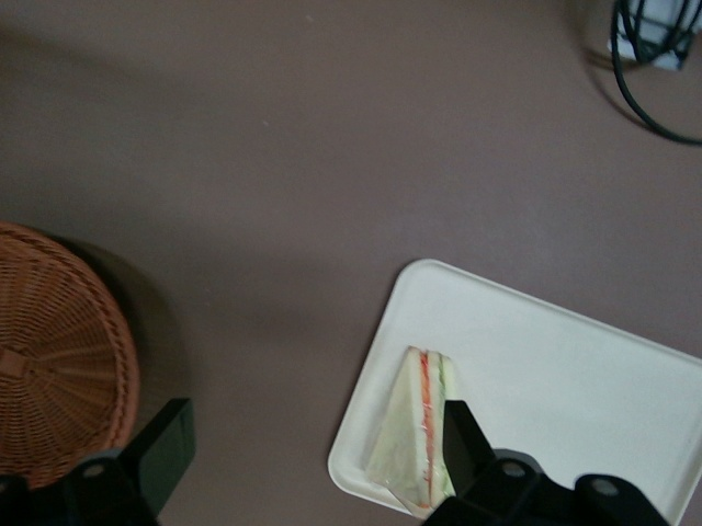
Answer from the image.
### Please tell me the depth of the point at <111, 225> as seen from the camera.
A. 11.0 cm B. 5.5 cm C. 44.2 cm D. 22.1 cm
C. 44.2 cm

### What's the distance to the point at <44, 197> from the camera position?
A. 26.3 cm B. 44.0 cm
B. 44.0 cm

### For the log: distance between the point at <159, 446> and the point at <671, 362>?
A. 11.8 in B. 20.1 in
B. 20.1 in

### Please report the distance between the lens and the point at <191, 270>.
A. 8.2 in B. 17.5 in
B. 17.5 in

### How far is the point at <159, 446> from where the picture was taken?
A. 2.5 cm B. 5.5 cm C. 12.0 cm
C. 12.0 cm

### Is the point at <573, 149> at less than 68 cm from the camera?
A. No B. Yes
B. Yes

